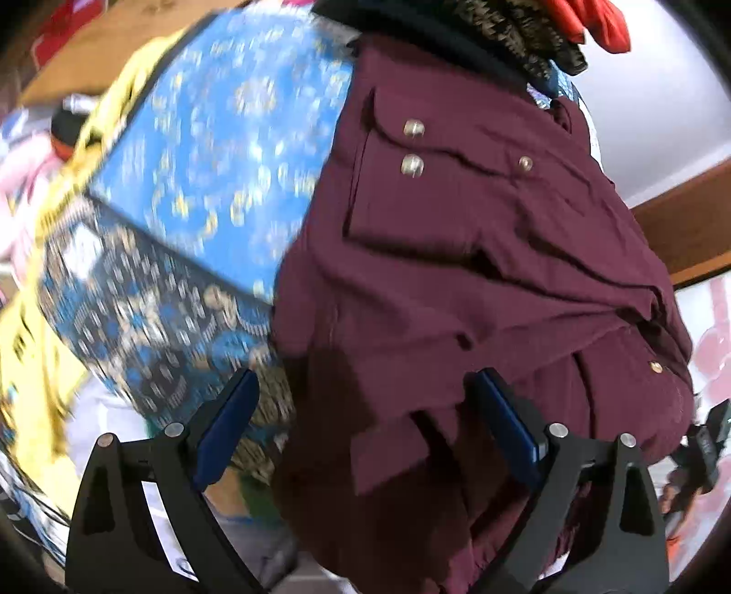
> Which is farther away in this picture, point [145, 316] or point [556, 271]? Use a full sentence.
Comparing how far point [145, 316] and point [556, 271] are from the camera, the farther is point [556, 271].
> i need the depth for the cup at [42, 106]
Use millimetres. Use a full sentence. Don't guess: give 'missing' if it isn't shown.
missing
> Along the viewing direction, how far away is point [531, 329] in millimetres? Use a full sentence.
The scene depth at point [531, 329] is 126mm.
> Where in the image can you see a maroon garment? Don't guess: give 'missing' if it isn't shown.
[479, 274]
